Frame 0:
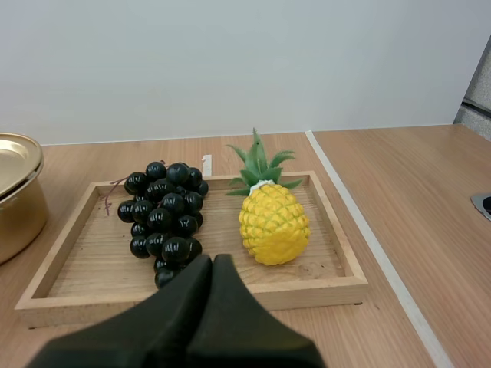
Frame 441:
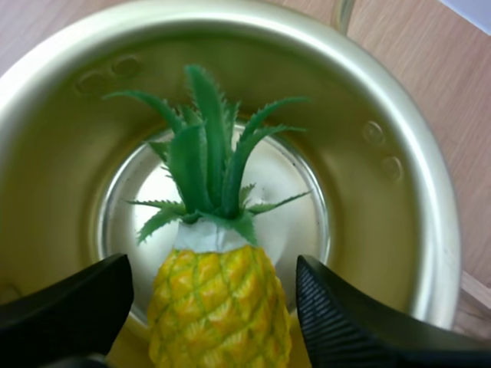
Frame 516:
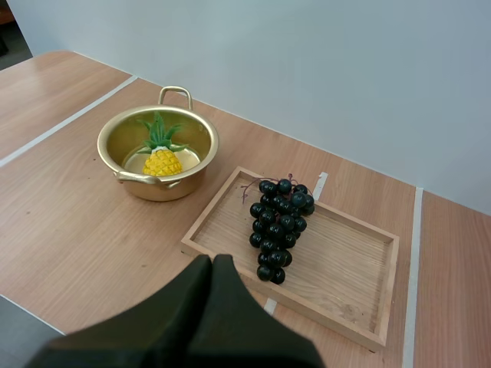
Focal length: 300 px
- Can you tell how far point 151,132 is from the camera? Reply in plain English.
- 18.1 in from the camera.
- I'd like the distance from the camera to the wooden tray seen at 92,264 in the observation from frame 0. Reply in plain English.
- Somewhere near 10.3 in.
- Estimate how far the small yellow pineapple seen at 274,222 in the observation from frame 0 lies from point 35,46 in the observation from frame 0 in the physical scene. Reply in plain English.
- It's about 15.6 in.
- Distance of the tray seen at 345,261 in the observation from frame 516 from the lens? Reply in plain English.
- Looks like 15.7 in.
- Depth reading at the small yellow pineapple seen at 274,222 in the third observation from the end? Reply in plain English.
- Approximately 8.9 in.
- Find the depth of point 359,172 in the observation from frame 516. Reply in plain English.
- 21.1 in from the camera.
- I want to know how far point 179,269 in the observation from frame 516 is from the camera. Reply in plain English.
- That's 14.6 in.
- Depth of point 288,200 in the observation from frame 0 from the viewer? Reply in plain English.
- Somewhere near 9.5 in.
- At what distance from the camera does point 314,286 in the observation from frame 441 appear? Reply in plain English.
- Maybe 3.7 in.
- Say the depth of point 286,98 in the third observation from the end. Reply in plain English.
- Its depth is about 18.0 in.
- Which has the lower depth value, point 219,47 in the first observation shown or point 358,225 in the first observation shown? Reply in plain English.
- Point 358,225 in the first observation shown is nearer the lens.
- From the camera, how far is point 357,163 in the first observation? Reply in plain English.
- It's roughly 16.1 in from the lens.
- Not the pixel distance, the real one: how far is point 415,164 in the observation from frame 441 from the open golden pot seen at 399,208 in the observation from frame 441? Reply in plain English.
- Around 0.7 in, point to point.
